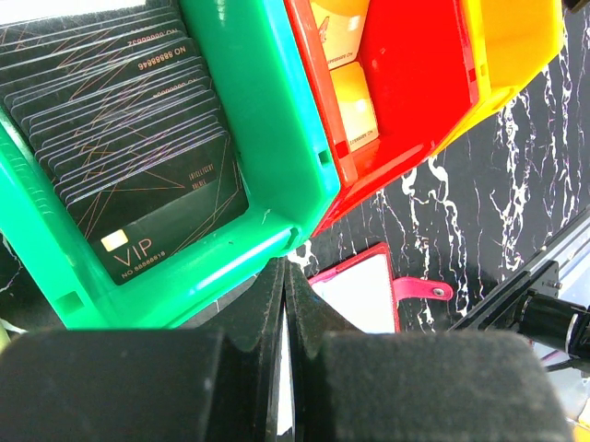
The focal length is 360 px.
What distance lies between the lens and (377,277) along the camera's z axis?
302 mm

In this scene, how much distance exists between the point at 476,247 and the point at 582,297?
0.382 m

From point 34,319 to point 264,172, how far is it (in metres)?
0.139

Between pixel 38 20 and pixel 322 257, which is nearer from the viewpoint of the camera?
pixel 38 20

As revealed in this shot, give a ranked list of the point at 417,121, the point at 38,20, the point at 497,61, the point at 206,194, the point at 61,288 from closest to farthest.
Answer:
the point at 61,288
the point at 38,20
the point at 206,194
the point at 417,121
the point at 497,61

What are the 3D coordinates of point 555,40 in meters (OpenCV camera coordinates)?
(0.202, -0.138, 0.269)

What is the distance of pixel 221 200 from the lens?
21.7 centimetres

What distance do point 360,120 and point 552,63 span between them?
1.085ft

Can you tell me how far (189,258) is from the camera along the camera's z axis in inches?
8.00

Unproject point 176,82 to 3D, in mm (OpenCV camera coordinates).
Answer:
(-57, -72, 182)

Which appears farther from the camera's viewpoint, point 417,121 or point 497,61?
point 497,61

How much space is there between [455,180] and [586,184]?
0.349 metres

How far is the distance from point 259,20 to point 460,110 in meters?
0.148

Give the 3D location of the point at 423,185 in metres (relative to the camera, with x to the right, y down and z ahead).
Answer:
(0.124, -0.035, 0.331)

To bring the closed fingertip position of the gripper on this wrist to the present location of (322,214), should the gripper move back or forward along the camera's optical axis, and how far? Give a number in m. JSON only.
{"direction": "forward", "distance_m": 0.043}

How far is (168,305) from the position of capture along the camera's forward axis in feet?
0.563

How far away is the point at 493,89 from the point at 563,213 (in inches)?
12.58

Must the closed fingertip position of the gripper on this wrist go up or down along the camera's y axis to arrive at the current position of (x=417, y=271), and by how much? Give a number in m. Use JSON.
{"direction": "down", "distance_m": 0.027}

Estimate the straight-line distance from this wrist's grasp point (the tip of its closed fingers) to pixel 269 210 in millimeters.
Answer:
77

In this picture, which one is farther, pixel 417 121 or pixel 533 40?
pixel 533 40

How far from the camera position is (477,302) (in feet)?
1.377

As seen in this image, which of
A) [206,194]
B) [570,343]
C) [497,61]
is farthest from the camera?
[570,343]

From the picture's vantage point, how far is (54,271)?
0.114 meters

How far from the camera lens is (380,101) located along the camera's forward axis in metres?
0.269

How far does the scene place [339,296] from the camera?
282mm

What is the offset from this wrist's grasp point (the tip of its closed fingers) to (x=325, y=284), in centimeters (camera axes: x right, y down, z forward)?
(3.0, 2.7, 12.3)

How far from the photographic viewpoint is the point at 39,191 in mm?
133
